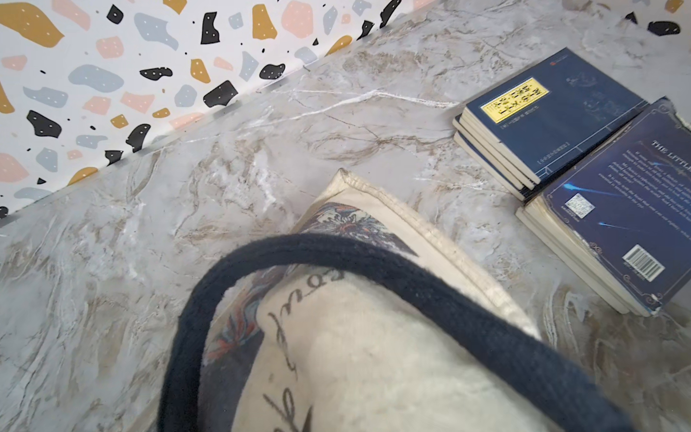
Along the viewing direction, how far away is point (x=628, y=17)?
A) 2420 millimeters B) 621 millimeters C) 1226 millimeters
B
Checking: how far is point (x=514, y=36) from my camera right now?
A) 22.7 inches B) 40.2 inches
A
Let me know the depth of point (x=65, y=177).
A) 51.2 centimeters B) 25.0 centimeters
A
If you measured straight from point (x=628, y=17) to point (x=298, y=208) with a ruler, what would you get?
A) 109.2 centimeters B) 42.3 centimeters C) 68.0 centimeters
C
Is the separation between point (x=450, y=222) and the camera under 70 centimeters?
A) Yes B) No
A
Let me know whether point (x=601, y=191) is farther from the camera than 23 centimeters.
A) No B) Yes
B
